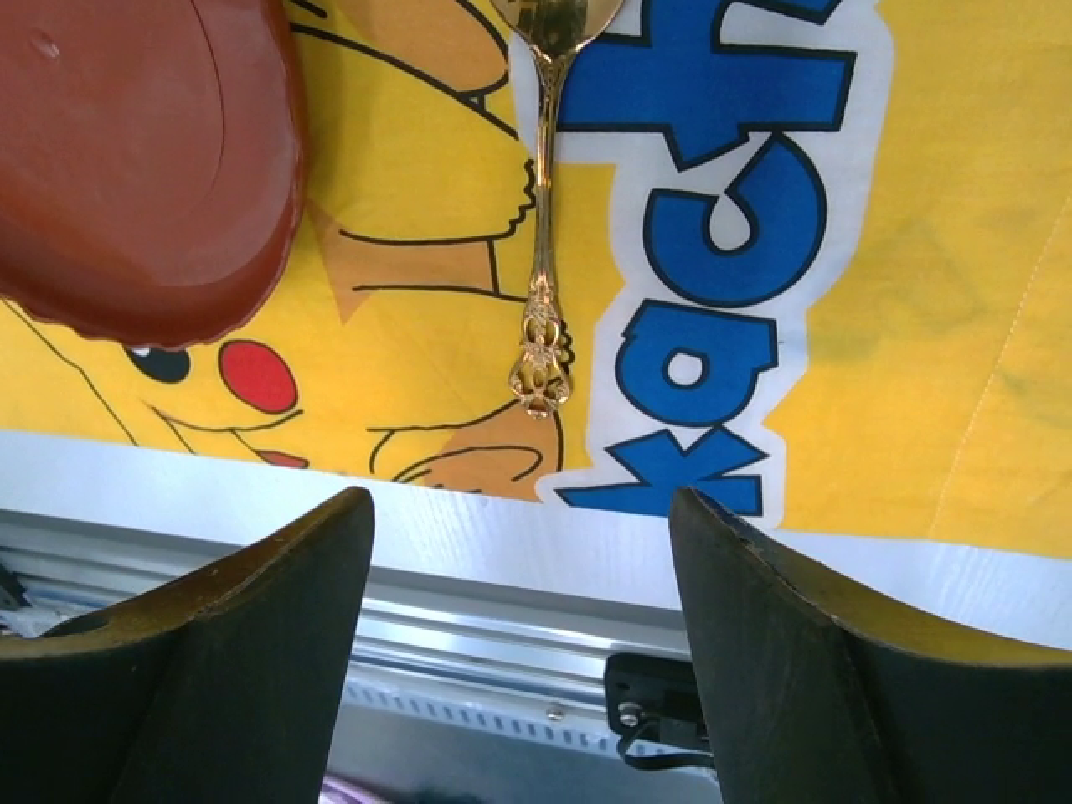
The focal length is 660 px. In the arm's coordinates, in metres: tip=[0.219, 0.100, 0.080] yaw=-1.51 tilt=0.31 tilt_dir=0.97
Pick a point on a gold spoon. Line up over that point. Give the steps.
Gold spoon: pixel (556, 29)
Spot straight below the gripper: (576, 339)
Gap right in the picture ~ -0.008 m
Gap up in the picture ~ 0.084 m
Picture right, in the arm's axes = (cos(yaw), sin(yaw)) = (cos(-1.51), sin(-1.51)) = (0.061, -0.998)
Picture up, in the arm's axes = (-sin(yaw), cos(yaw)) = (0.998, 0.061)
Move = gap right * picture right + gap up * picture up = -0.008 * (0.061, -0.998) + 0.084 * (0.998, 0.061) = (0.083, 0.013) m
New position = tip + move = (0.219, 0.100) + (0.083, 0.013) = (0.302, 0.113) m
Length of the move = sqrt(0.083**2 + 0.013**2) = 0.084 m
Lined up already (within 0.02 m)? 0.084 >= 0.02, so no
